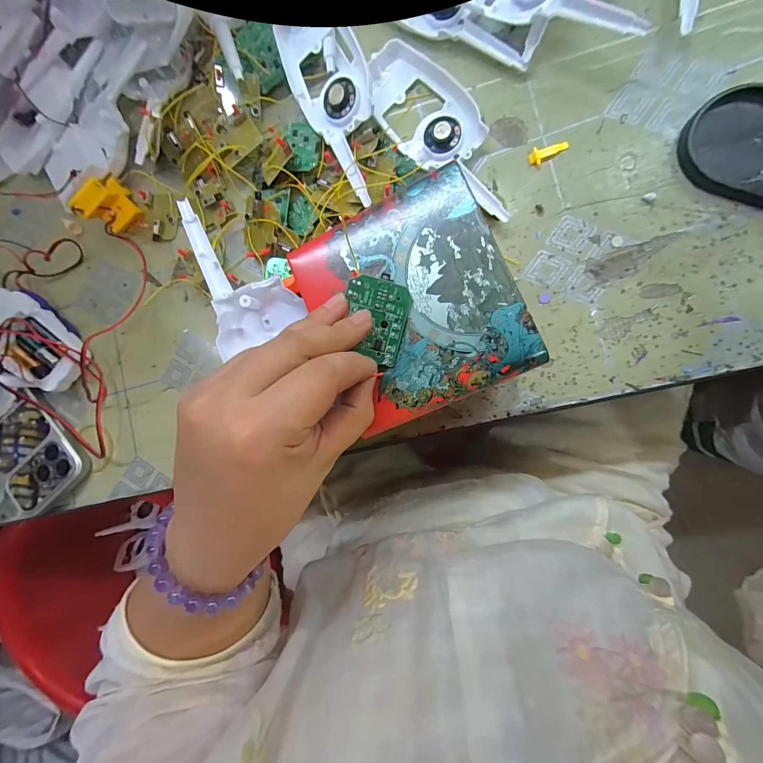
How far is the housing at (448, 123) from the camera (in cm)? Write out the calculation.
Edges: (369, 76), (509, 216)
Real span ≈ 15.3 cm
Span in pixels = √((509 − 369)² + (216 − 76)²) = 198 px
Focal length ≈ 340 px
Distance = focal length × real span / span in pixels = 340 × 15.3 / 198 = 26.3 cm
